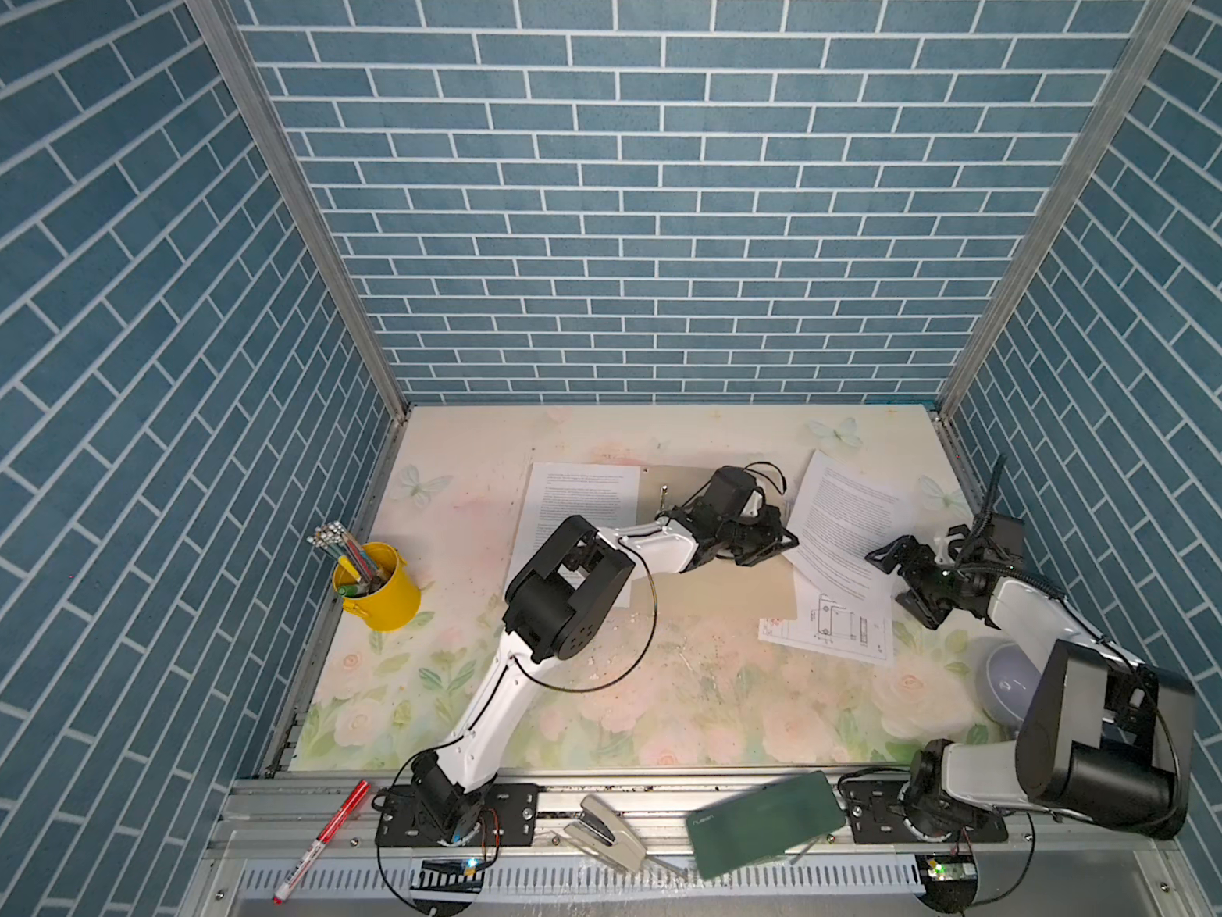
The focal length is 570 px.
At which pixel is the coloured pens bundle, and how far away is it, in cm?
(335, 536), 82.8 cm
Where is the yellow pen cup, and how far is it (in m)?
(374, 582), 0.826 m
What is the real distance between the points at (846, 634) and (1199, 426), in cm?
52.8
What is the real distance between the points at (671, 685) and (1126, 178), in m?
0.981
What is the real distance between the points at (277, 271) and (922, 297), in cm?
110.2
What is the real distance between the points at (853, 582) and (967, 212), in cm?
64.5
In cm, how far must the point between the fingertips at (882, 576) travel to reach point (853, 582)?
6.6
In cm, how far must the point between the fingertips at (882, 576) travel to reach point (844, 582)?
7.4
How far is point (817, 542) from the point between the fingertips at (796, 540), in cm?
8.1
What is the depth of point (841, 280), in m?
1.047
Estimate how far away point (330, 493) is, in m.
1.022
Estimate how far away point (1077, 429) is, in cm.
89.1
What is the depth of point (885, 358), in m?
1.188
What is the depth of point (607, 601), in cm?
60.7
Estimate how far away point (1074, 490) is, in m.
0.902
